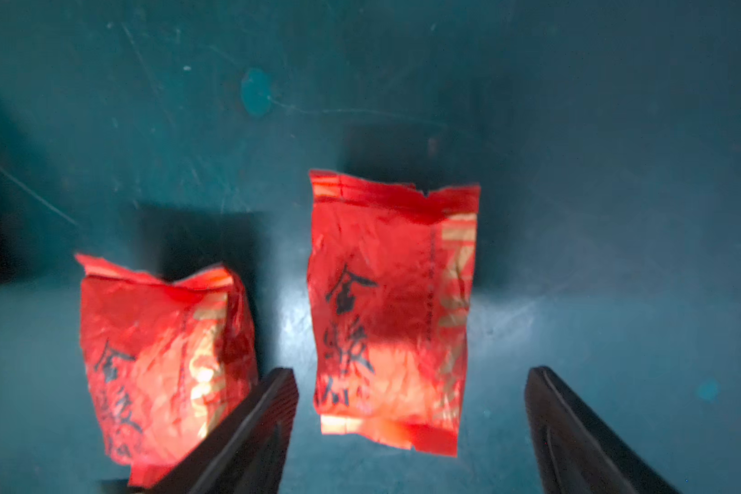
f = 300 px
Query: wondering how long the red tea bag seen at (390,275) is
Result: Around 7.7 cm, longest side.
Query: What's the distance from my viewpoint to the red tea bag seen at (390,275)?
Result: 9.1 cm.
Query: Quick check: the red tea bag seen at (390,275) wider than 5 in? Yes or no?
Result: No
